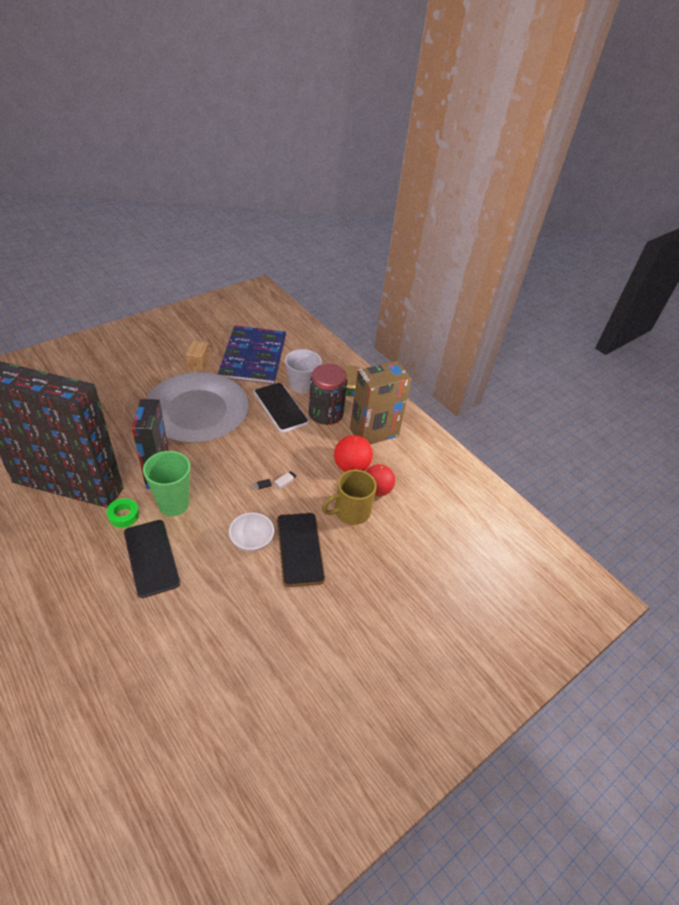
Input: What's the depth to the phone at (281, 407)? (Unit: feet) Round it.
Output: 5 ft
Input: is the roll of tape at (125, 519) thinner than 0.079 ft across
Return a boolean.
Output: False
